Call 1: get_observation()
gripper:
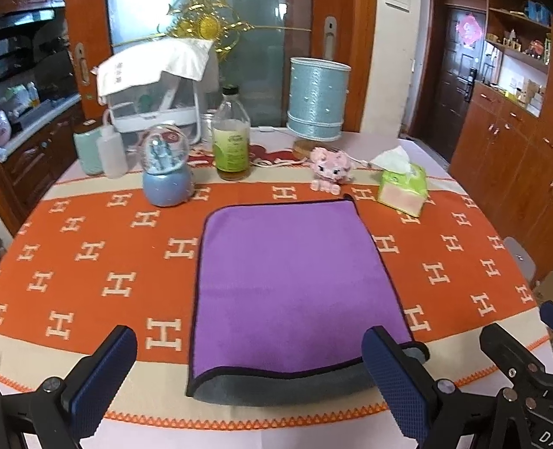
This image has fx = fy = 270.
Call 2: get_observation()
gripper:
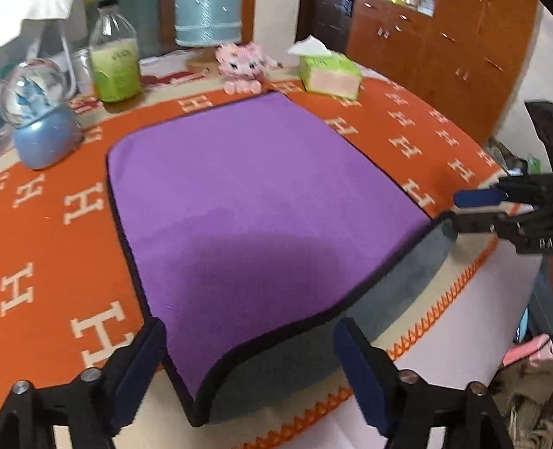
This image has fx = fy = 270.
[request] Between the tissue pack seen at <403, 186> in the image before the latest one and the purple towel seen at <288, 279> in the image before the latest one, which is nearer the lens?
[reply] The purple towel
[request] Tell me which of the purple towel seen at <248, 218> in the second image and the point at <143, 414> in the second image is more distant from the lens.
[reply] The purple towel seen at <248, 218> in the second image
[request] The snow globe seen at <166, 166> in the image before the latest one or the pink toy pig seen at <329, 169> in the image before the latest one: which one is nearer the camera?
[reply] The snow globe
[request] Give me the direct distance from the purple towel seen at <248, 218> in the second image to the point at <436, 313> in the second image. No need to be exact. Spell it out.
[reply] Seven inches
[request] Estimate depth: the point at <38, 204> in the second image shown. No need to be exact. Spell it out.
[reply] Eight inches
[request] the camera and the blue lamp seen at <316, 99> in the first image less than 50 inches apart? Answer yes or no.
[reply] Yes
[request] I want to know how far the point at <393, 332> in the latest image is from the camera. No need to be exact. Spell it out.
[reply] Seven inches
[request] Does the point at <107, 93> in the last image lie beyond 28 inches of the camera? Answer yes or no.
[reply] No
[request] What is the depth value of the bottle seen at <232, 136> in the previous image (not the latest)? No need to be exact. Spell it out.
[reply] Nineteen inches
